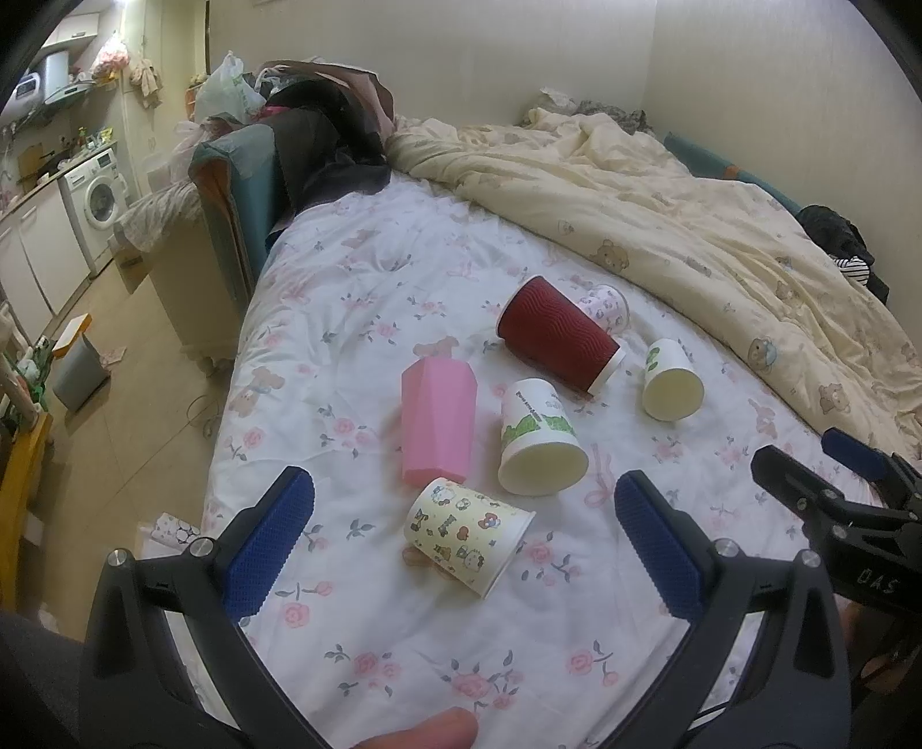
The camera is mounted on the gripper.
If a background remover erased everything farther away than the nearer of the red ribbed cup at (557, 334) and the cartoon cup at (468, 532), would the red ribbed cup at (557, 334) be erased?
yes
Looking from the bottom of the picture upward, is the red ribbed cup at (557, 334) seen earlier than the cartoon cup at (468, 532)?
no
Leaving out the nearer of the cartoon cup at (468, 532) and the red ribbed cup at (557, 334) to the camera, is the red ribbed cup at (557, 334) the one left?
yes
